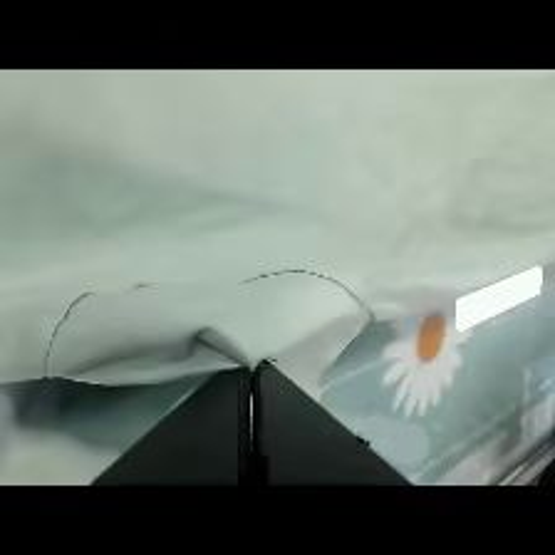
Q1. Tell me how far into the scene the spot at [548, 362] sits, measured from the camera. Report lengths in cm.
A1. About 64.5 cm.

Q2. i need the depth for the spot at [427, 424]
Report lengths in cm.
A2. About 48.6 cm.

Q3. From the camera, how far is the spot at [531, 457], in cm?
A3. About 65.2 cm.

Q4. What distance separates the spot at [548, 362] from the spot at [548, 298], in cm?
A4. About 8.0 cm.

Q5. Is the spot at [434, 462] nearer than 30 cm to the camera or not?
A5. No.

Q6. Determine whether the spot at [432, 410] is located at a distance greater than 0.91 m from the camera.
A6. No.

